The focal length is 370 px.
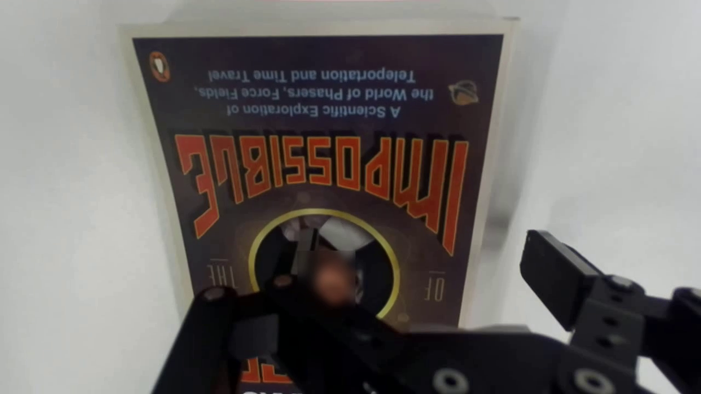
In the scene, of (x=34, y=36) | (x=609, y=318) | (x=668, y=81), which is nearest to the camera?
(x=609, y=318)

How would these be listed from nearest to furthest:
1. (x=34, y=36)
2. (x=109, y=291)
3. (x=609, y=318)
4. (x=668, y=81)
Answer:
(x=609, y=318), (x=668, y=81), (x=34, y=36), (x=109, y=291)

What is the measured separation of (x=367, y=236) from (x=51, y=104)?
14.5cm

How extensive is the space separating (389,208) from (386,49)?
63 mm

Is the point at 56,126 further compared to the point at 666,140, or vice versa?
the point at 56,126

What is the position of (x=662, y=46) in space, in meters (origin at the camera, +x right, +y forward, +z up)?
(0.103, 0.122, 0.049)

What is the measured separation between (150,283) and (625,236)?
222mm

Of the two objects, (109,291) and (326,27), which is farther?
(109,291)

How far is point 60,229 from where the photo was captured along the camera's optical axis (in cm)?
18.8

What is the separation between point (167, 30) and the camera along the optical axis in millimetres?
135

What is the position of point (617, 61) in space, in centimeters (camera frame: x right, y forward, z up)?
(9.1, 12.6, 4.5)

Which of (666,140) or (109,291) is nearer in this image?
(666,140)

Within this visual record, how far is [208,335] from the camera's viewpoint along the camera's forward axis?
0.300ft

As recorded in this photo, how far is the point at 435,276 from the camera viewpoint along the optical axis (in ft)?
0.56

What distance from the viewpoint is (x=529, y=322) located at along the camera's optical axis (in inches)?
6.98

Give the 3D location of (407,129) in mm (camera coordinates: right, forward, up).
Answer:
(24, 142, 25)

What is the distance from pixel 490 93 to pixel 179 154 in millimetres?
125

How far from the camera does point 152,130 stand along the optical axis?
0.15 metres

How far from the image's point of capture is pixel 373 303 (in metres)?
0.18

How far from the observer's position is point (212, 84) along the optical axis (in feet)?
0.47

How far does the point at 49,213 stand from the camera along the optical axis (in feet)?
0.60

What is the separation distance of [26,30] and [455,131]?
171mm

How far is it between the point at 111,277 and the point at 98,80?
0.10 m
